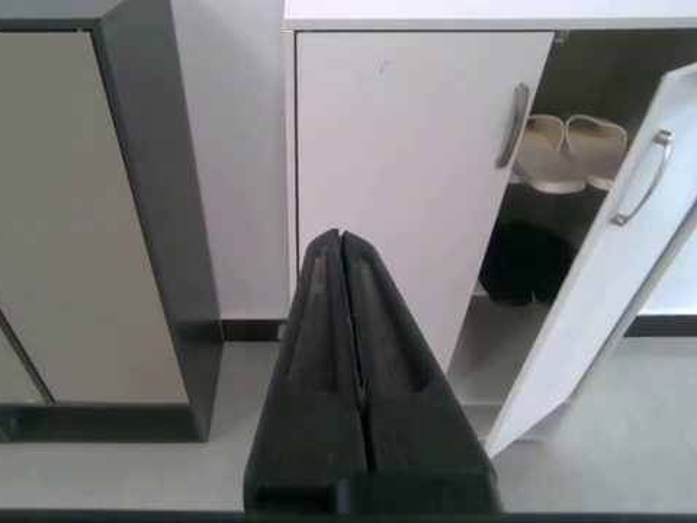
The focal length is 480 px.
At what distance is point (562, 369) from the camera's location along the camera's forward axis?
69.5cm

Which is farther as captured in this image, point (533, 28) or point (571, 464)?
point (571, 464)

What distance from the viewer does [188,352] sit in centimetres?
75.5

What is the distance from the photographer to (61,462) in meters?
0.85

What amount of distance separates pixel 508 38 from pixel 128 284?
0.52 m

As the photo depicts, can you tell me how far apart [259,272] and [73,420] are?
1.512 ft

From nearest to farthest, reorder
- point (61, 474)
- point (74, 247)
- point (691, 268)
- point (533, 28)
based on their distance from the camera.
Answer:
point (533, 28)
point (74, 247)
point (61, 474)
point (691, 268)

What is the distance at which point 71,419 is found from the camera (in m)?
0.87

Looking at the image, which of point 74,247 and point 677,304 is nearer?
point 74,247

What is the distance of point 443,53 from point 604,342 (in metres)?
0.53

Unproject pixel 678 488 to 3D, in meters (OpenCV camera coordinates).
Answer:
(0.606, 0.421, 0.947)

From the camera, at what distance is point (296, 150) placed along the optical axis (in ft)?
1.68

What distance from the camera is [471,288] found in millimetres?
680

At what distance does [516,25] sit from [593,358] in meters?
0.54

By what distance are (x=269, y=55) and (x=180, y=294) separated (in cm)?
38.2

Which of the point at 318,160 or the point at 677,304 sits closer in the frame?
the point at 318,160

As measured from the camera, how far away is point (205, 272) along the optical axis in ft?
2.92

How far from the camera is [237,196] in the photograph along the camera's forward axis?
2.828ft

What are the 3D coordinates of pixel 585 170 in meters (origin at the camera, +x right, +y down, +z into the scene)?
(0.295, -0.114, 0.638)

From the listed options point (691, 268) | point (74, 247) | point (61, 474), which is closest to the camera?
point (74, 247)

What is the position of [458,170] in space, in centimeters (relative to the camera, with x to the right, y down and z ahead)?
(11.9, -10.1, 55.1)

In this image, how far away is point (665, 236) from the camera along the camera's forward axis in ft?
2.03

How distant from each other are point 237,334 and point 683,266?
99.4 cm
